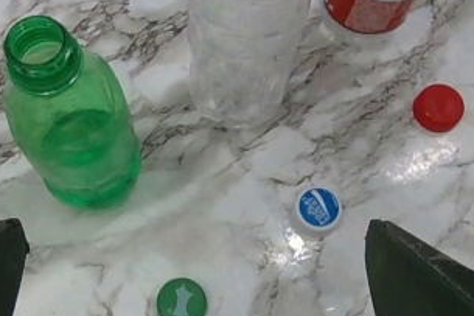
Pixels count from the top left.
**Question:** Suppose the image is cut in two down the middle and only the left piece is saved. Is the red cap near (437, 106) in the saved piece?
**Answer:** no

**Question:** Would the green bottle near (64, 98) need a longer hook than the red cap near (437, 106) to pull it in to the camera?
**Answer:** no

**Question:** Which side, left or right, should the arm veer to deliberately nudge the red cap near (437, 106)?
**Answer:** right

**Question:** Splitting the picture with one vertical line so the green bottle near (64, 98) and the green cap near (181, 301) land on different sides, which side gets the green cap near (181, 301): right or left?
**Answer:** right

